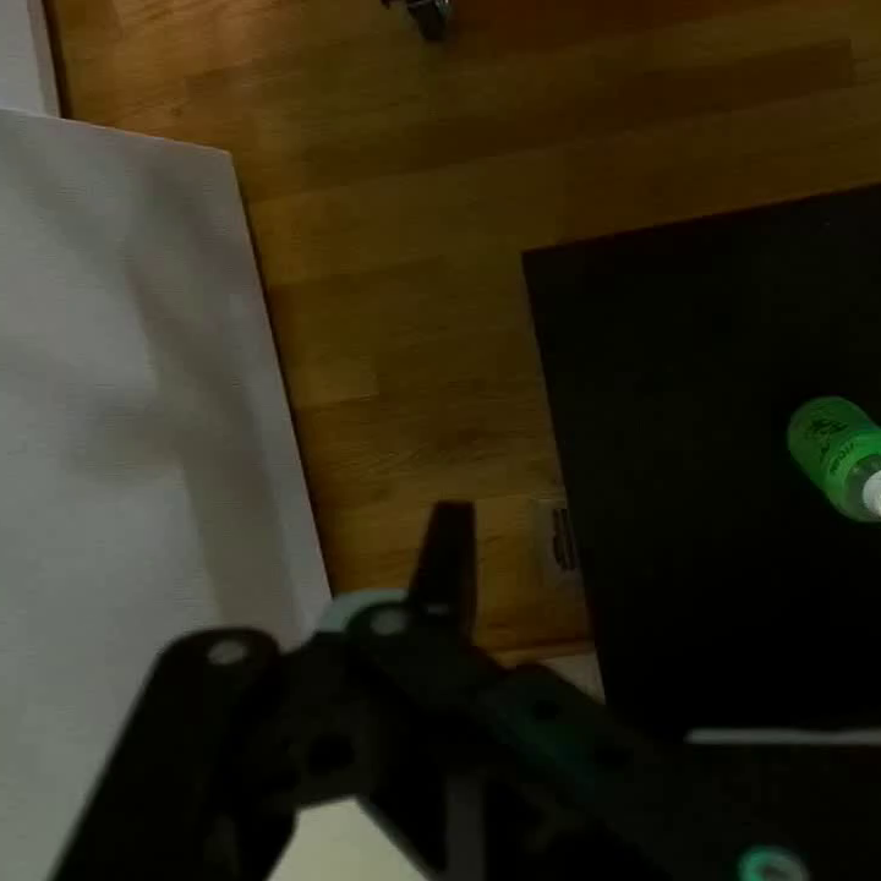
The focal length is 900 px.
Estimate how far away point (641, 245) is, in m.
0.747
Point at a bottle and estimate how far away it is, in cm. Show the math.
Position in the image: (837, 450)
Endpoints: (827, 500), (880, 426)
Size in the image = sqrt((880 - 827)**2 + (500 - 426)**2) = 91 px
Physical size ~ 6.2 cm
Distance = focal length * physical size / size in the image = 900 * 6.2 / 91 = 61.3 cm
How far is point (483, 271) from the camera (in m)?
1.214
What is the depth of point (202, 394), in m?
1.038
